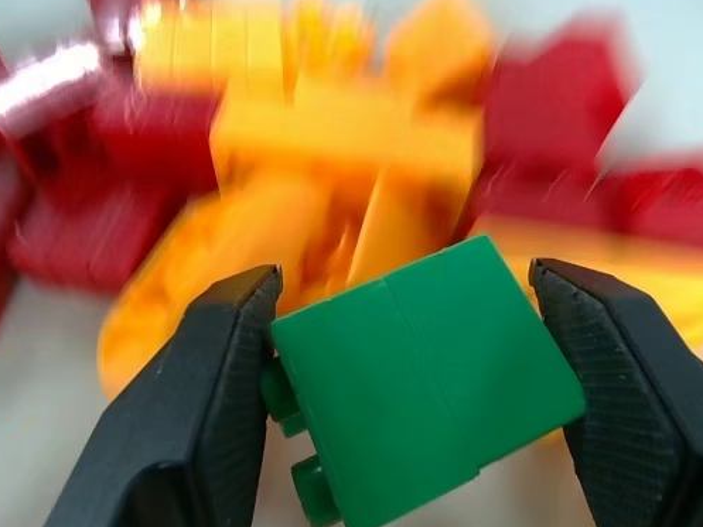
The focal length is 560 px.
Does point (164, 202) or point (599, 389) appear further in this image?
point (164, 202)

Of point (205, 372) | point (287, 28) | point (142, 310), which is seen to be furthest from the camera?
point (287, 28)

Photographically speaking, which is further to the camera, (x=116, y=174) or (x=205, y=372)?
(x=116, y=174)

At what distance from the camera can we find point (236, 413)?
72 millimetres

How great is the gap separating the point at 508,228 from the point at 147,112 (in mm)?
87

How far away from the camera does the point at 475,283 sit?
0.086 meters

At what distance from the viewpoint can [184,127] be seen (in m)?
0.127

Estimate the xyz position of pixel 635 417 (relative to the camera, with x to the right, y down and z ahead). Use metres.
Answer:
(0.033, 0.018, 0.064)

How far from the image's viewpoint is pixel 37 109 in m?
0.131

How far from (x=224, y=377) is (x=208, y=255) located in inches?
2.05

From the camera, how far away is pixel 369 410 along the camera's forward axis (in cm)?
7.8

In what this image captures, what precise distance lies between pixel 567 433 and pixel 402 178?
0.206 ft

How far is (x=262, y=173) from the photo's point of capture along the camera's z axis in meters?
0.129

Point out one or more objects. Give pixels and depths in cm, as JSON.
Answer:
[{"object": "green block", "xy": [417, 379], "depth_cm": 8.0}]

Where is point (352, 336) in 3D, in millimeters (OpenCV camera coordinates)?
(0, 11, 83)

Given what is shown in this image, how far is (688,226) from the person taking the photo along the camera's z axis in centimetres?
12.5

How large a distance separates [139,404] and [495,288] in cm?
5.2

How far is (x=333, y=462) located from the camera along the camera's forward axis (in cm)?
7.5
